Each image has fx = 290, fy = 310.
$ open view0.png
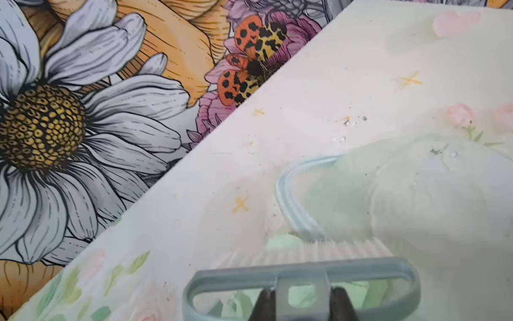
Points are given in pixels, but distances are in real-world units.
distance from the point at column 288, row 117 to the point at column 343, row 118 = 78 millimetres
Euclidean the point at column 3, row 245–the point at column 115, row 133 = 185 millimetres
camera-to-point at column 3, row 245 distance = 427 millimetres
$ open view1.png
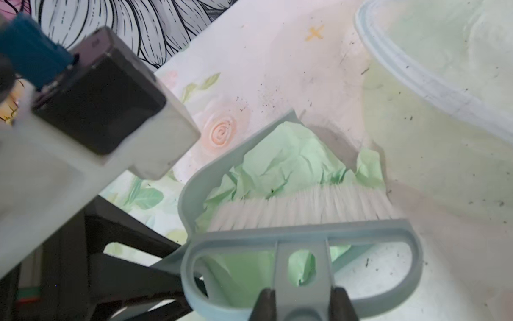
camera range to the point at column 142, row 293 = 144 millimetres
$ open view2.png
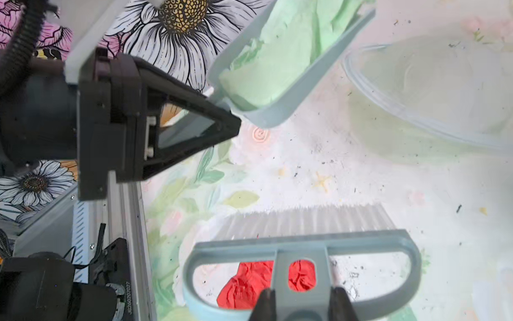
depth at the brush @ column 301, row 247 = 119 millimetres
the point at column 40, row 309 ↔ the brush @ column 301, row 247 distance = 358 millimetres
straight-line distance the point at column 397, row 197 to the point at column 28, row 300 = 411 millimetres
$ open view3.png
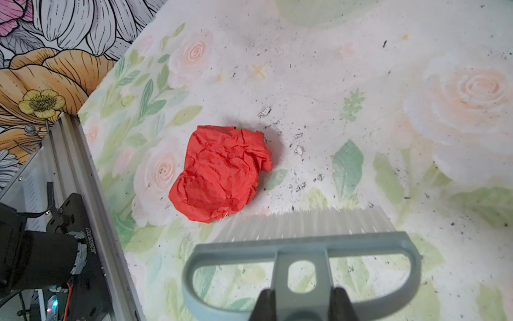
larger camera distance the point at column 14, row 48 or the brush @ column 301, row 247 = The point at column 14, row 48
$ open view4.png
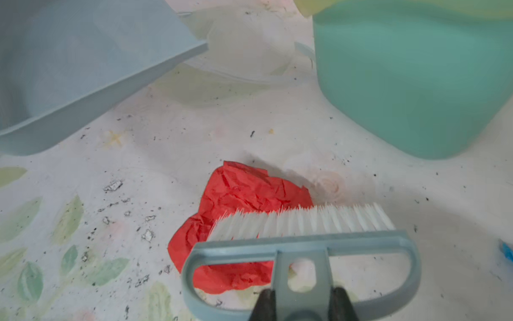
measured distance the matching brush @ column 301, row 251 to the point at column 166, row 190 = 214 millimetres
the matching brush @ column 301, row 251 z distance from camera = 123 millimetres
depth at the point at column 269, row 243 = 130 millimetres
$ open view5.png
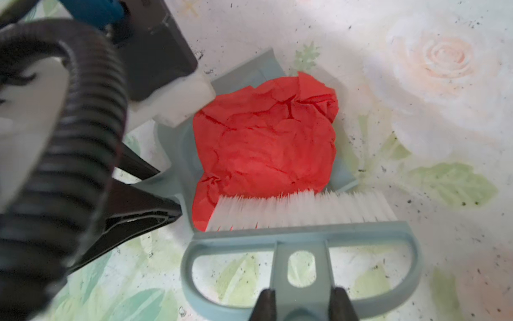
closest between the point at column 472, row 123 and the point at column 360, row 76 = The point at column 472, row 123
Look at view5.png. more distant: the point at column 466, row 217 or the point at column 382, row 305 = The point at column 466, row 217
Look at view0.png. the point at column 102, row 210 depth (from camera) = 462 millimetres
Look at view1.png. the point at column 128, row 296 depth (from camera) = 137 millimetres
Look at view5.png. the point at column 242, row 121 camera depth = 201 millimetres
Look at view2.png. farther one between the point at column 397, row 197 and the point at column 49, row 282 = The point at column 49, row 282
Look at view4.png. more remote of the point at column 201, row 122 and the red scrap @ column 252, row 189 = The point at column 201, row 122
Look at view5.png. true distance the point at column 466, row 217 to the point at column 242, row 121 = 158 millimetres
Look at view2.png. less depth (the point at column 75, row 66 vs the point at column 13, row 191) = The point at column 75, row 66
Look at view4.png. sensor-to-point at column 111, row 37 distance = 188 millimetres
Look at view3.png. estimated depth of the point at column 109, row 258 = 410 millimetres
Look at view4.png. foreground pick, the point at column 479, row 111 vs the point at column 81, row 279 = The point at column 479, row 111
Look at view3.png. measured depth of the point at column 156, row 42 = 528 millimetres
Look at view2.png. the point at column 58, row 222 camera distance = 649 millimetres
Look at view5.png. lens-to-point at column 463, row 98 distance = 180 millimetres
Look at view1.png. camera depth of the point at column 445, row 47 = 189 millimetres
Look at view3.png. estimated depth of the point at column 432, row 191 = 209 millimetres
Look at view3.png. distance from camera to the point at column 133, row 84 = 523 millimetres
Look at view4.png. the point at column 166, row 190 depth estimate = 309 millimetres
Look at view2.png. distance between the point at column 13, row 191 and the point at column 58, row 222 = 100 millimetres
